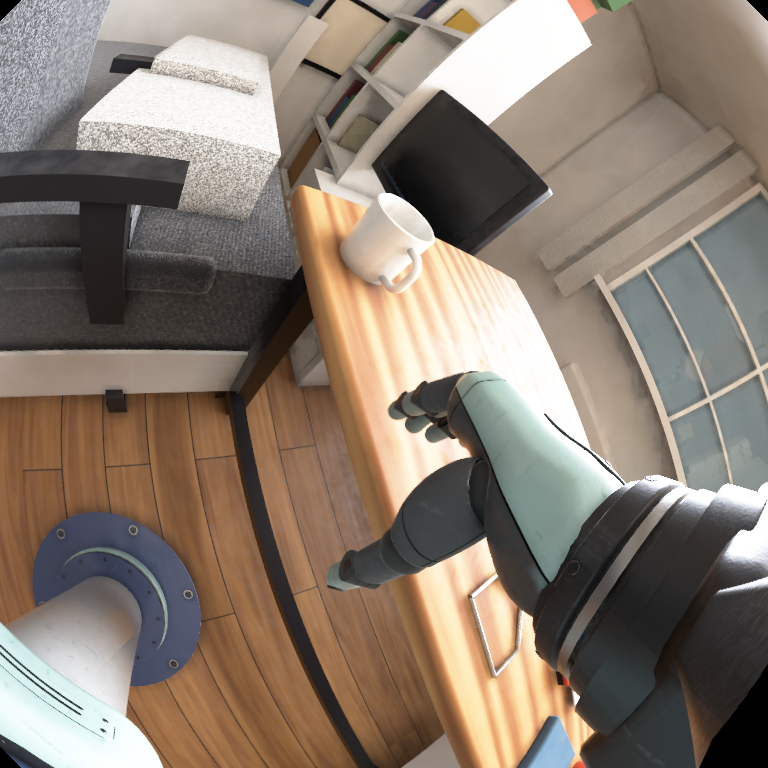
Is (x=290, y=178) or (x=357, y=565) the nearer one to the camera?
(x=357, y=565)

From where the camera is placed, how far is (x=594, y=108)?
1435mm

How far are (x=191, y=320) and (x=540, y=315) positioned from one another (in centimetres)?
247.1

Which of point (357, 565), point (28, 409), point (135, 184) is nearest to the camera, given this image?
point (357, 565)

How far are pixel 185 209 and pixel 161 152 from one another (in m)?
0.141

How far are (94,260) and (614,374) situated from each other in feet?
8.665

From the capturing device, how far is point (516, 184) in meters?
0.639

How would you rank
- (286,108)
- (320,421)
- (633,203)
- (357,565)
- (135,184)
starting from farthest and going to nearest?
(633,203), (286,108), (320,421), (135,184), (357,565)

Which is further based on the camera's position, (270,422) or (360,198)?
(360,198)

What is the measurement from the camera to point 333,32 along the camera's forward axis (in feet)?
2.801

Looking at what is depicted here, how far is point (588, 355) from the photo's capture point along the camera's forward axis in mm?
2051

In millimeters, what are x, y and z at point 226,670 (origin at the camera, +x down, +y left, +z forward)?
(797, 438, 550)

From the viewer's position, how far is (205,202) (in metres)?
0.479

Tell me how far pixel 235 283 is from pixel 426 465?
1.534 ft

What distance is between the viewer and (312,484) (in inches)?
39.62

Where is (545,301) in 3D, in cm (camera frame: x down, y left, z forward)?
(-66.9, -131.0, 229.6)

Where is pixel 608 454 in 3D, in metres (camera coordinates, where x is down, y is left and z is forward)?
(0.455, -1.448, 1.665)

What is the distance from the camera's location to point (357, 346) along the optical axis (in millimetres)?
334

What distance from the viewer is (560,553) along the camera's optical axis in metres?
0.057

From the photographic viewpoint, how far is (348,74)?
1113mm

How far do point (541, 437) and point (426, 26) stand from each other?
1603mm

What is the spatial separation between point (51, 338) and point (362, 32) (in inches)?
72.12
